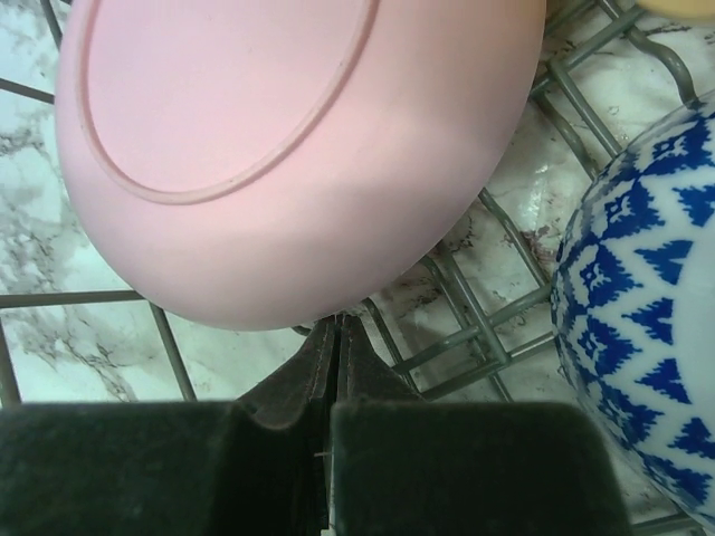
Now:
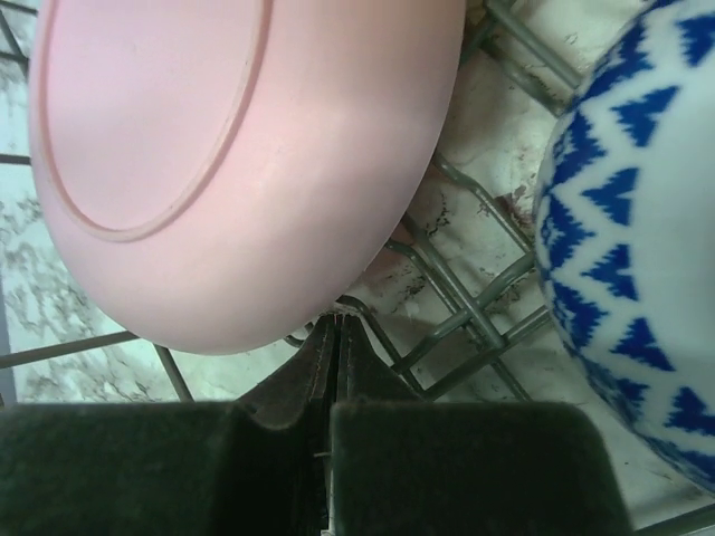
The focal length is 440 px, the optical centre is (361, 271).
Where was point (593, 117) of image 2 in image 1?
[655, 192]
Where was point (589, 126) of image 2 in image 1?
[650, 198]
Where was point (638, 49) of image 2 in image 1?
[704, 148]
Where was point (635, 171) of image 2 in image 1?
[690, 243]
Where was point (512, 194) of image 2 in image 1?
[535, 232]
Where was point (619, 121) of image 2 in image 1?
[680, 200]
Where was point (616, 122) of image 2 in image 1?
[677, 201]
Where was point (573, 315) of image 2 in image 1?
[604, 347]
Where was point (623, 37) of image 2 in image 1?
[684, 132]
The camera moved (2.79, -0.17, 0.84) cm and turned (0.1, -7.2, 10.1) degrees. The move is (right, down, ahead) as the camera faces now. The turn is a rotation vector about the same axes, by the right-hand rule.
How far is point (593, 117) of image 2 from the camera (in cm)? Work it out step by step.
Match in image 1: (655, 192)
Lens distortion: small
Without the rotation = (655, 192) rotated by (-0.1, 7.2, -10.1) degrees = (721, 125)
Disparity in x = 721 - 593 = 128 px
Pixels from centre = 721 - 361 = 360 px
Depth = (focal length · move right - pixels from centre · move ahead) / disparity = (440 · 2.79 - 360 · 0.84) / 128 = (1227.6 - 302.4) / 128 = 925.2 / 128 = 7.2 cm
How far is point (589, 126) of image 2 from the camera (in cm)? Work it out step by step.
Match in image 1: (650, 198)
Lens distortion: small
Without the rotation = (650, 198) rotated by (-0.1, 7.2, -10.1) degrees = (717, 132)
Disparity in x = 717 - 589 = 128 px
Pixels from centre = 717 - 361 = 356 px
Depth = (focal length · move right - pixels from centre · move ahead) / disparity = (440 · 2.79 - 356 · 0.84) / 128 = (1227.6 - 299.04) / 128 = 928.56 / 128 = 7.3 cm
